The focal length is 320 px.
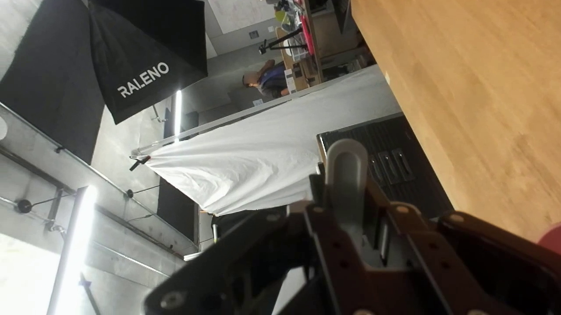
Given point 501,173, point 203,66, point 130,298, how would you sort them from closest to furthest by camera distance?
point 501,173 → point 203,66 → point 130,298

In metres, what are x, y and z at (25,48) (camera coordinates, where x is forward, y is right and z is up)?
(2.607, -2.072, 0.893)

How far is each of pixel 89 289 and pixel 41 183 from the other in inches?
35.93

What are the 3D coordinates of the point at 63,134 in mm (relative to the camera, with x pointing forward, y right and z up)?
(2765, -1871, 209)

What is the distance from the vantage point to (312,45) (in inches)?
104.88

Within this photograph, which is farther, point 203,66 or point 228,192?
point 228,192

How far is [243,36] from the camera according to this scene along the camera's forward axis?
5718 mm

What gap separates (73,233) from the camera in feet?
7.222

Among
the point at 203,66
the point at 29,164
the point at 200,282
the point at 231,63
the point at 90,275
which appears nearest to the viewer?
the point at 200,282

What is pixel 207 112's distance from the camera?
5765mm

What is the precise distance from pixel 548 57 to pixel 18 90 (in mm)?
3165

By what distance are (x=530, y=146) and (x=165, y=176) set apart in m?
2.243

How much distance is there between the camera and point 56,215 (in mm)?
2526

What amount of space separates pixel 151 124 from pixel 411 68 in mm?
4363

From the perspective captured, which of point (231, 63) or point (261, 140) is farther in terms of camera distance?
point (231, 63)

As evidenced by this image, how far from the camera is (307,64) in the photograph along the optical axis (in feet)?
10.042

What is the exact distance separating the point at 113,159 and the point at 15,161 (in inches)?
43.02

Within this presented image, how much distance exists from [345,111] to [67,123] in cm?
242.1

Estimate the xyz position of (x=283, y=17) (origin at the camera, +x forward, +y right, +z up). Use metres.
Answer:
(3.148, 0.020, 1.384)

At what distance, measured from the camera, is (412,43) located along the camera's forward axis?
46.5 centimetres

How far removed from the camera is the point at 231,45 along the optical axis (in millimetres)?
5801

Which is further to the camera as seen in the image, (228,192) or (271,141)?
(228,192)

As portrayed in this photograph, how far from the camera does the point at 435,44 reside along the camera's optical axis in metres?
0.392
